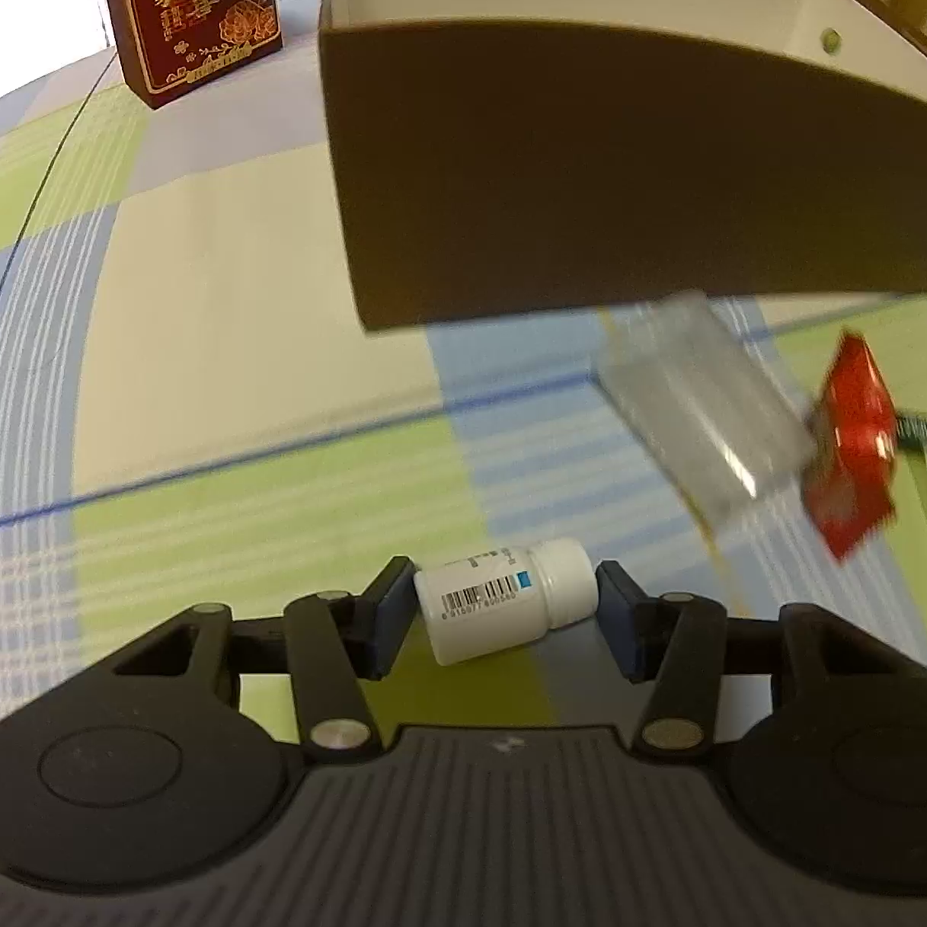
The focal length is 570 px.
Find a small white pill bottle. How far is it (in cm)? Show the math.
Position in the image: (501, 598)
Edges: (424, 620), (593, 572)
Span in pixels = sqrt((593 - 424)^2 + (620 - 572)^2) = 176 px
Actual span ≈ 4.5 cm
Distance from the camera = focal length * actual span / span in pixels = 570 * 4.5 / 176 = 14.6 cm
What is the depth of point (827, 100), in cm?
13.0
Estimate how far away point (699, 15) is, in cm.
30.3
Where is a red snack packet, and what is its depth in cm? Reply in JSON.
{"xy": [844, 487], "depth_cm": 16.1}
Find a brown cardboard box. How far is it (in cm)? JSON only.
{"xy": [556, 126], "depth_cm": 13.3}
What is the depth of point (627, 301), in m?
0.214
